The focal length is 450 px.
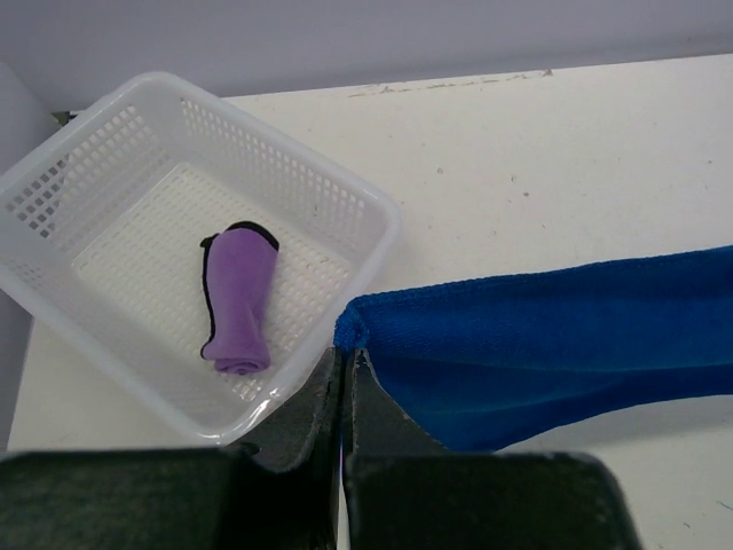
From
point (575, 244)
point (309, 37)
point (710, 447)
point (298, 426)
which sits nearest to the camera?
point (298, 426)

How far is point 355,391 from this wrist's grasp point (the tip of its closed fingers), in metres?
0.047

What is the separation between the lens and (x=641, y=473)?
40.8 centimetres

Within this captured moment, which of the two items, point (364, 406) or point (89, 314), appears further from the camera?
point (89, 314)

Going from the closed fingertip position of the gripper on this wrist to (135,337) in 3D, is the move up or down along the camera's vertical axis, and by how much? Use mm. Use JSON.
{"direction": "down", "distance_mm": 36}

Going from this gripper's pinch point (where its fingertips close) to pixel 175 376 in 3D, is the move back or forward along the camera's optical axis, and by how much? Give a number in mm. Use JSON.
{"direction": "forward", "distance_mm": 267}

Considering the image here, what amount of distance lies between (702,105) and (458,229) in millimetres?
401

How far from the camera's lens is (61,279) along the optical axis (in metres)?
0.470

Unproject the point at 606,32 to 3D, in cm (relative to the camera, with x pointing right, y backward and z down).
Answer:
(32.3, -61.3, -34.2)

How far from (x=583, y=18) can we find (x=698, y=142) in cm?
22.2

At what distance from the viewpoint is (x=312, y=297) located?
1.567 feet

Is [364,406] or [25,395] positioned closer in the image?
[364,406]

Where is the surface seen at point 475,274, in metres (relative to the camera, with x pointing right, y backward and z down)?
(0.113, -0.494, -0.005)

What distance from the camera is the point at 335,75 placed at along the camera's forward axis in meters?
0.618

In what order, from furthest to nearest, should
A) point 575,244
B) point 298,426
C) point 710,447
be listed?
1. point 575,244
2. point 710,447
3. point 298,426

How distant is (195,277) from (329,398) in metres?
0.431

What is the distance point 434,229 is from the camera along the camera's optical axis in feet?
1.697

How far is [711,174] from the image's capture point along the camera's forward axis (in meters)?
0.551

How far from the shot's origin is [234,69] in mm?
590

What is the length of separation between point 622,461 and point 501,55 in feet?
1.745

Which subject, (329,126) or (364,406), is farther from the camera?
(329,126)

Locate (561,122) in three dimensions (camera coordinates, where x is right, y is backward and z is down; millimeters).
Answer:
(248, -586, -207)

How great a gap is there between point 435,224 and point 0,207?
442mm

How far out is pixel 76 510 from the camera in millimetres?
31

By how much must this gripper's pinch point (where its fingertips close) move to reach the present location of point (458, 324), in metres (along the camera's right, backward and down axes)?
(0.039, -0.016, -0.007)

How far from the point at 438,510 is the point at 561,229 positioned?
0.537 m

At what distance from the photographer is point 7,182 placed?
42.9cm
